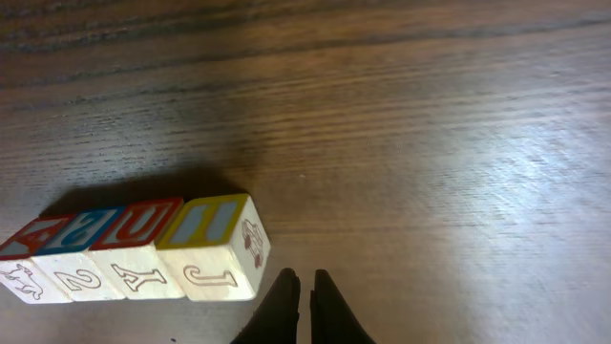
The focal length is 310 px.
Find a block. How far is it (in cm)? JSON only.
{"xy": [213, 247], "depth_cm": 10.7}
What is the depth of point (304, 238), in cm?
14.1
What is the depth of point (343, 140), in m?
0.112
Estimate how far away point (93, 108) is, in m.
0.120
